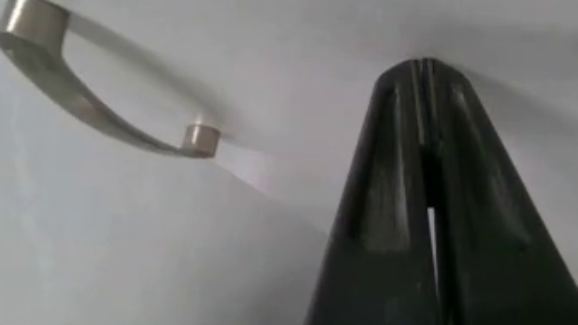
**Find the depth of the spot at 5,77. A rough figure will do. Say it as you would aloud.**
forty-eight inches

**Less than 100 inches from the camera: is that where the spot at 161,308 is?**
yes

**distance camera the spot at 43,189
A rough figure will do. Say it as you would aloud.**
forty-five inches

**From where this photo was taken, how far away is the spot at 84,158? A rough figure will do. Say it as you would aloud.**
forty-five inches

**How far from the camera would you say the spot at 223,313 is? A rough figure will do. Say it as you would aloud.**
forty inches

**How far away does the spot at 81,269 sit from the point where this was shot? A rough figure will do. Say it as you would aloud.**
forty-three inches

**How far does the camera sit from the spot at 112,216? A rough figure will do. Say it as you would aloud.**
forty-four inches

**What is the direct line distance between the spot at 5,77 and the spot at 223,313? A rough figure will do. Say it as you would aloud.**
twenty-six inches

